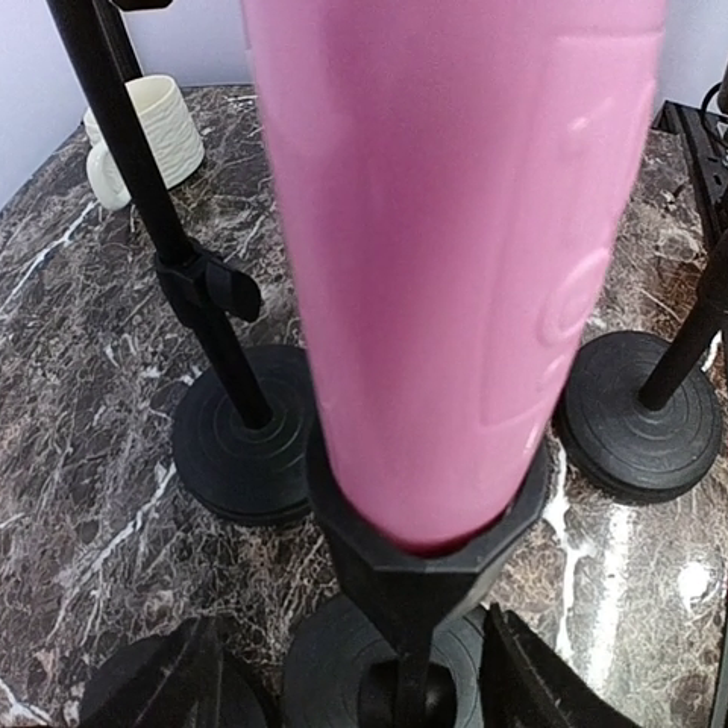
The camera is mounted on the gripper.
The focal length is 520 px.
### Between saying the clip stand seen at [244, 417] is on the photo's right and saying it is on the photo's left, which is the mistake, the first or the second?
The first

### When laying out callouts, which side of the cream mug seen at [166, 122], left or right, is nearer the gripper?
Right

